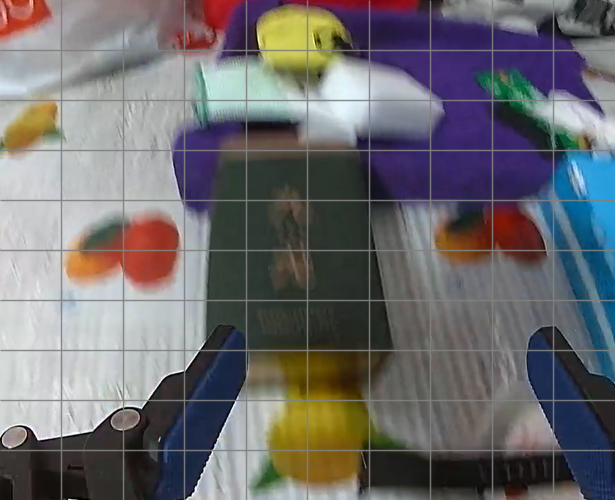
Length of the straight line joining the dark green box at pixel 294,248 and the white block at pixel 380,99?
~0.124m

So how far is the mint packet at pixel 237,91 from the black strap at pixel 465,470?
My estimate is 0.253m.

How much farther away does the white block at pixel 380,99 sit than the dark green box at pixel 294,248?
Something like 0.064m.

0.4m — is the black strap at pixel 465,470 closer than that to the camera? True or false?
True

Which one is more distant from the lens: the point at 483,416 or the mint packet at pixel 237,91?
The mint packet at pixel 237,91 lies farther out.

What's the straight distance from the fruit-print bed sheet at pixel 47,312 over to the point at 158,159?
Looks like 0.136m.

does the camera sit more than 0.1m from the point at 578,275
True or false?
True

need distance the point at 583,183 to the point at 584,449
Looks like 0.216m.

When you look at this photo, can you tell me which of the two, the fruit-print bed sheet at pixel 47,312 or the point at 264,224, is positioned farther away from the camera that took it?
I'd go with the fruit-print bed sheet at pixel 47,312.

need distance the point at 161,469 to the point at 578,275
They're about 0.266m apart.

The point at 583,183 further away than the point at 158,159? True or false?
False

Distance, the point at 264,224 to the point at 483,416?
approx 0.155m

